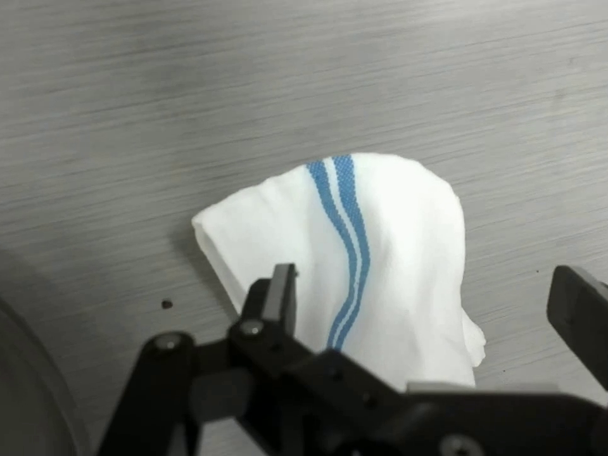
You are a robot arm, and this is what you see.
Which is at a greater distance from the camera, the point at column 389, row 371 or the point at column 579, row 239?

point at column 579, row 239

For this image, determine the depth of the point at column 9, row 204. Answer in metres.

0.251

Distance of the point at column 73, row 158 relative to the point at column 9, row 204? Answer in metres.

0.040

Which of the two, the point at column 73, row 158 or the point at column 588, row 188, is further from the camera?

point at column 588, row 188

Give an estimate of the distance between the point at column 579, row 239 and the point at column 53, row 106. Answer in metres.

0.333

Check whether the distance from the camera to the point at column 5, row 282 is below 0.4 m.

Yes.

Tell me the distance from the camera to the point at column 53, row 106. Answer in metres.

0.246

